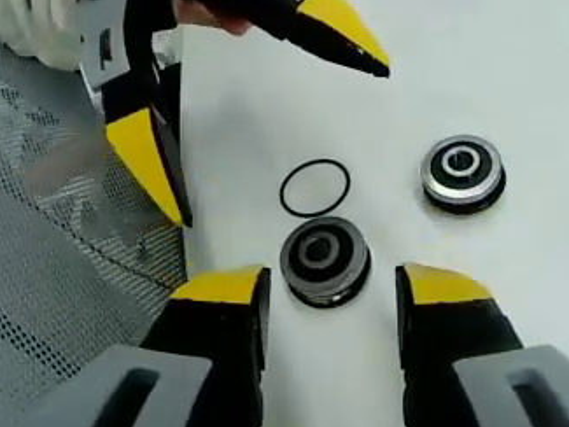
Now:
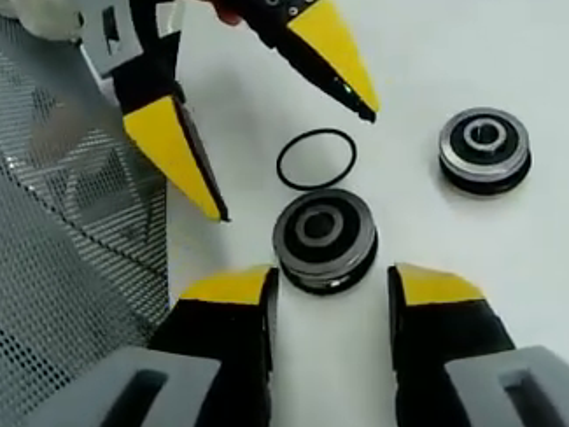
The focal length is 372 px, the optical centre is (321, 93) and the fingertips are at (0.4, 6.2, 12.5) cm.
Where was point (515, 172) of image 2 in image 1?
[490, 192]
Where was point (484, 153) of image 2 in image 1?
[461, 178]
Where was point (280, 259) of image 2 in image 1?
[287, 280]
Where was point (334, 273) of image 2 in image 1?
[334, 289]
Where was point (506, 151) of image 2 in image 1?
[481, 174]
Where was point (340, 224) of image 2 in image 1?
[337, 248]
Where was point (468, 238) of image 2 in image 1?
[454, 252]
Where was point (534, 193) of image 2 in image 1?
[510, 209]
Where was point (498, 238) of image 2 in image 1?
[482, 251]
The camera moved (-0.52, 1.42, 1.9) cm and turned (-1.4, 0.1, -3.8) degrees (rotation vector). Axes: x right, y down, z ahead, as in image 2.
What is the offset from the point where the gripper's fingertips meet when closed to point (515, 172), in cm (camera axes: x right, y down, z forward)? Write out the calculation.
Same point in image 1: (490, 192)
Lens distortion: too large to triangulate
Estimated depth ≈ 13.9 cm
Right of the camera ≈ 8.2 cm
Down from the camera ≈ 3.3 cm
From the fingertips = (right, down, depth) − fingertips = (8.2, 3.3, 13.9) − (0.4, 6.2, 12.5) = (7.8, -2.9, 1.4) cm
Would the fingertips close on that exact spot? no
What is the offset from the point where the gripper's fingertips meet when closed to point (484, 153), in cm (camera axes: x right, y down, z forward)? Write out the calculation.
Same point in image 1: (461, 178)
Lens distortion: significant, but it mostly cancels in the depth
Without the rotation = (461, 178) rotated by (1.4, -0.1, 3.8) degrees = (454, 177)
Shift in x = 454 − 484 = -30 px
Pixels from centre = 454 − 321 = 133 px
Depth = (focal length × move right − pixels from centre × move ahead) / shift = (372 × (-0.52) − 133 × 1.9) / (-30) = (-193.44 − 252.7) / (-30) = -446.14 / (-30) = 14.9 cm
Right of the camera ≈ 7.0 cm
Down from the camera ≈ 2.6 cm
From the fingertips = (right, down, depth) − fingertips = (7.0, 2.6, 14.9) − (0.4, 6.2, 12.5) = (6.6, -3.6, 2.4) cm
Would the fingertips close on that exact spot? no
